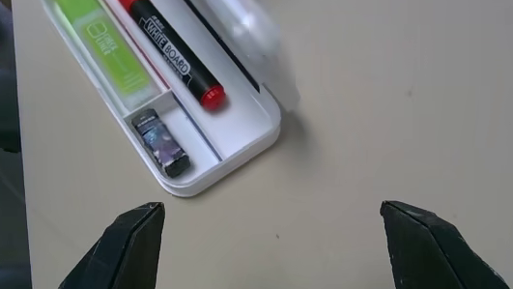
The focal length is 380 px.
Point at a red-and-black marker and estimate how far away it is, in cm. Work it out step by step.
Location: (194, 73)
Endpoints: (158, 48), (176, 32)
Size in pixels = √((176 - 158)² + (48 - 32)²) = 24 px
Real size ≈ 1.6 cm
Depth = focal length × real size / size in pixels = 380 × 1.6 / 24 = 25.3 cm
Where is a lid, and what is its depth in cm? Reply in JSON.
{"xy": [76, 0], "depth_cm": 27.7}
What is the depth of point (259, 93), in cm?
25.0
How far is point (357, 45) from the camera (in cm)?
26.8
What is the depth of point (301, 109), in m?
0.25
